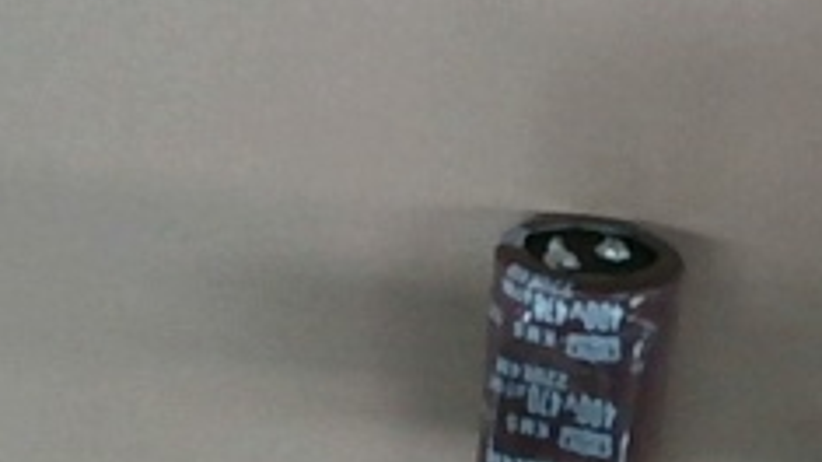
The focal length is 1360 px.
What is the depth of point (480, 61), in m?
0.222
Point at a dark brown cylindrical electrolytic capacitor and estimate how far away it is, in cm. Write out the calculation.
Location: (582, 313)
Opposite edges: (483, 414), (657, 436)
Apparent size = sqrt((657 - 483)**2 + (436 - 414)**2) = 175 px
Actual size ~ 2.7 cm
Distance = focal length * actual size / apparent size = 1360 * 2.7 / 175 = 21.0 cm
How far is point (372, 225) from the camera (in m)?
0.232
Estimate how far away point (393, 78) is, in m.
0.224
